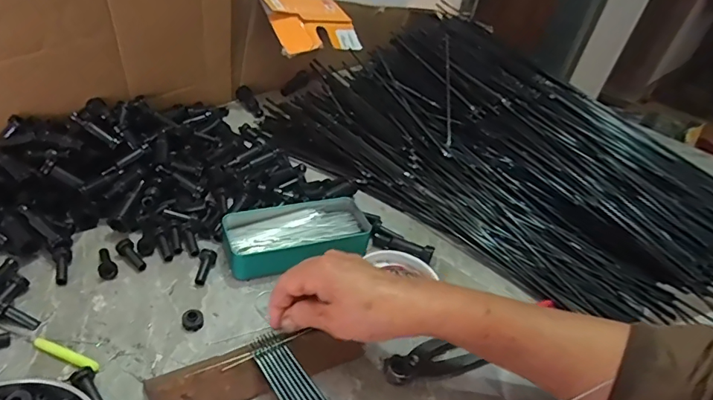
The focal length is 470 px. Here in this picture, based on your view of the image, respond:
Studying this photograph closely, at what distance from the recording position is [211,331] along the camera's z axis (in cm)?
41.1

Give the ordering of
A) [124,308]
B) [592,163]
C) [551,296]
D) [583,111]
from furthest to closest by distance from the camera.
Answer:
[583,111]
[592,163]
[551,296]
[124,308]

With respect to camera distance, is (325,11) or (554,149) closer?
(554,149)

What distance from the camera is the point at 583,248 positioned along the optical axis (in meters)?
0.57

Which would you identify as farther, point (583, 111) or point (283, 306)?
point (583, 111)

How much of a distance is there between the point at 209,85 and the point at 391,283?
503mm

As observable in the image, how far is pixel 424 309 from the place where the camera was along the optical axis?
35.2 centimetres

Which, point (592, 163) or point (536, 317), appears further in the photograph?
point (592, 163)

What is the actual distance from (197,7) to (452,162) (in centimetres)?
40.2

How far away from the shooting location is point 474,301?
0.36 metres

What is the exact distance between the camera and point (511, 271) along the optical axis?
21.06 inches

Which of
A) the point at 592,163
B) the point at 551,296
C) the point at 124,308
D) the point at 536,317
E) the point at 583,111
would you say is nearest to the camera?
the point at 536,317

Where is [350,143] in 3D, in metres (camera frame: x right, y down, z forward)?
(-0.010, -0.075, 0.649)

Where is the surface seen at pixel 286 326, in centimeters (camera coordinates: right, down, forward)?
(-5.9, 10.7, 38.6)

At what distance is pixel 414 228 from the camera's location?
57.7 centimetres

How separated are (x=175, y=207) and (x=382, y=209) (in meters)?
0.25

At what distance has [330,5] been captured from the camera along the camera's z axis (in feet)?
2.65

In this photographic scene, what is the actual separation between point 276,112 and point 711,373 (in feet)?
1.91

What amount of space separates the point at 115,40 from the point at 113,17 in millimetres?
29

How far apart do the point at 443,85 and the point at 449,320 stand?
1.500 feet

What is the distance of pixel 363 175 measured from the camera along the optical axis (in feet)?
2.03

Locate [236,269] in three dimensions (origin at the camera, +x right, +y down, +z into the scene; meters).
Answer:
(-0.123, 0.071, 0.461)

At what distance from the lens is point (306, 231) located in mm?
508
